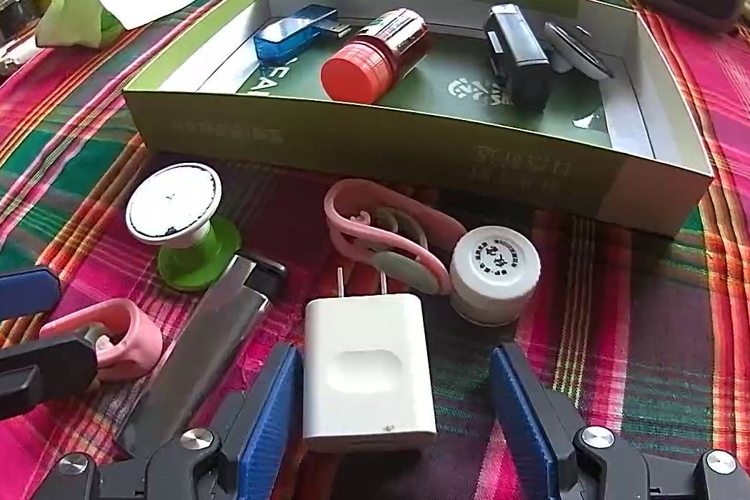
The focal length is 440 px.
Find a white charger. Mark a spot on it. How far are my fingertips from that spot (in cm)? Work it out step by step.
Where the fingertips would meet: at (395, 363), depth ≈ 12.9 cm
White charger: at (368, 371), depth ≈ 10.4 cm
Forward = object depth - fingertip depth = 10.4 - 12.9 = -2.5 cm
Right of the fingertips ≈ -0.7 cm
Down from the fingertips ≈ -0.5 cm
Straight-line distance = √(forward² + right² + down²) = √((-2.5)² + (-0.7)² + (-0.5)²) = 2.6 cm
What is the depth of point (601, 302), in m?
0.137
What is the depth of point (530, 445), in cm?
8.0
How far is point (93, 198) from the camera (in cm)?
17.4
